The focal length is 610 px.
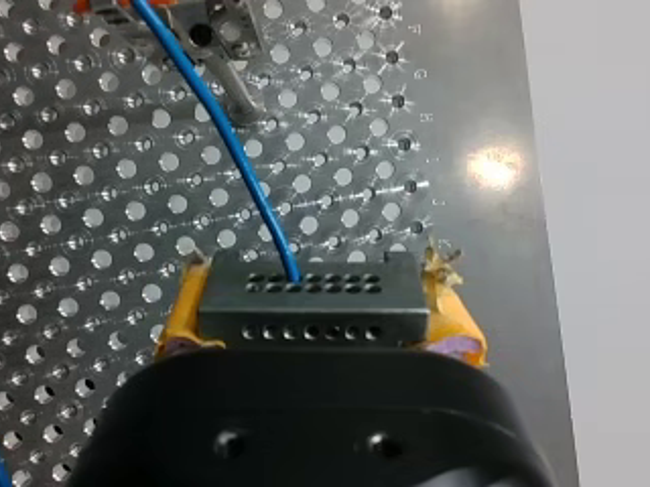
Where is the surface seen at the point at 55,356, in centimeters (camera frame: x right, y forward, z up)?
(-13.2, 29.9, -5.6)

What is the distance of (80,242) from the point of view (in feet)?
0.968

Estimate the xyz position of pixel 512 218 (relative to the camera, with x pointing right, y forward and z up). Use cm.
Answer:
(9.9, 32.4, 1.3)

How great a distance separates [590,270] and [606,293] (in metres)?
0.016

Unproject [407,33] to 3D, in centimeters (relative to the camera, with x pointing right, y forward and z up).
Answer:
(4.2, 31.4, 10.6)

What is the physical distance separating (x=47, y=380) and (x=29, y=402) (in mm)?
15

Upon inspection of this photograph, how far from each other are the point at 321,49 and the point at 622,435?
0.275 metres

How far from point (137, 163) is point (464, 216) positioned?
168 mm

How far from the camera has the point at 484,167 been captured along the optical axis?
0.321 metres

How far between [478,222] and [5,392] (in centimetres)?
25.4

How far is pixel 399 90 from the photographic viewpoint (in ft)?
1.038

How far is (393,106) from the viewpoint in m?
0.317

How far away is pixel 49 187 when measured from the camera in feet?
0.958

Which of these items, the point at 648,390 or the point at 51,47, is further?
the point at 648,390

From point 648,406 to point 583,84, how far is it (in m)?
0.187

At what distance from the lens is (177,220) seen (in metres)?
0.298

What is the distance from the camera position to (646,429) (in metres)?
0.356

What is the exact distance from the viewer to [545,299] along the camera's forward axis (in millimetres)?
330

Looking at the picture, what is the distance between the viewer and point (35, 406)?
0.984ft
